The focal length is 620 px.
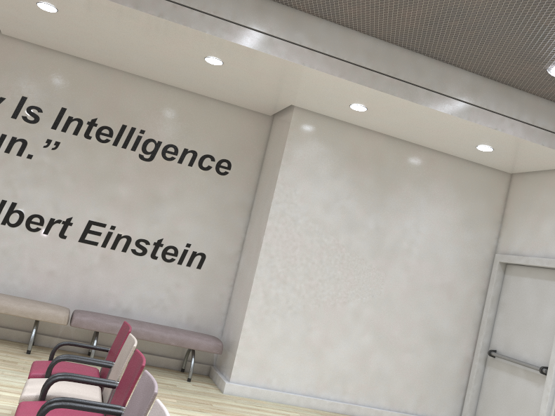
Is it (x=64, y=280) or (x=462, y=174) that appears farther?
(x=462, y=174)

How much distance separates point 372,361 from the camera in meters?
7.82

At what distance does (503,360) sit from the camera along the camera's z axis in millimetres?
7807

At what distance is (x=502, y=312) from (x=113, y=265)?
499cm

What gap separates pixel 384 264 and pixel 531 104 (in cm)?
255

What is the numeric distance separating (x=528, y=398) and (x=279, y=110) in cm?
454

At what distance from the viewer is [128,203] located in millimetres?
7769

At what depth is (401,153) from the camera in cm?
799

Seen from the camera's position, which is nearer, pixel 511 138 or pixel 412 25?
pixel 412 25

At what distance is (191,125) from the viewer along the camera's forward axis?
803cm

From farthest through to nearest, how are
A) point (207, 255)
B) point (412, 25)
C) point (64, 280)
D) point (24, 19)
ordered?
point (207, 255) > point (64, 280) > point (24, 19) > point (412, 25)

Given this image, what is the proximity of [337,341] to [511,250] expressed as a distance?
8.46 ft

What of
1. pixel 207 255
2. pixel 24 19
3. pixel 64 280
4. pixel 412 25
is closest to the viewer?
pixel 412 25

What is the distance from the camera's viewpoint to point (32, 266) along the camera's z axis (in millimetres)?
7420

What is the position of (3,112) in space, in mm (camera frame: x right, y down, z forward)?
(-3256, -1135, 7348)

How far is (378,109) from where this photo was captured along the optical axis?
22.5 feet

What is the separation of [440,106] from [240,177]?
288 cm

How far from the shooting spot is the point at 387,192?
7915 millimetres

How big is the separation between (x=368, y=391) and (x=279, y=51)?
4374mm

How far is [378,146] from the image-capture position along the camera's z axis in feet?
25.9

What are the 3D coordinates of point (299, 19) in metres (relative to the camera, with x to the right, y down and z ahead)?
(0.21, -1.80, 5.96)

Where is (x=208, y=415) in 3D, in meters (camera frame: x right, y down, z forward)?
(-0.68, 2.05, 6.09)

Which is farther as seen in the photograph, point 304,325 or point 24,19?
point 304,325
